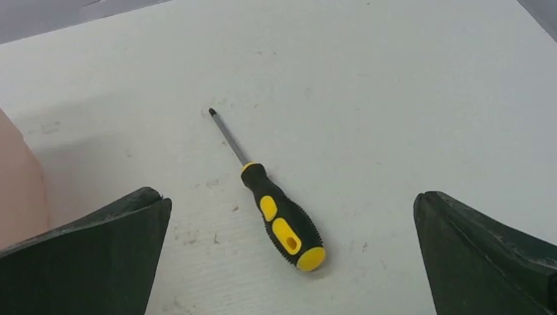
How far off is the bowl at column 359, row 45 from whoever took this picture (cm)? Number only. Not in this picture.
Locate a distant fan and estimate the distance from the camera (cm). Distant fan not visible.
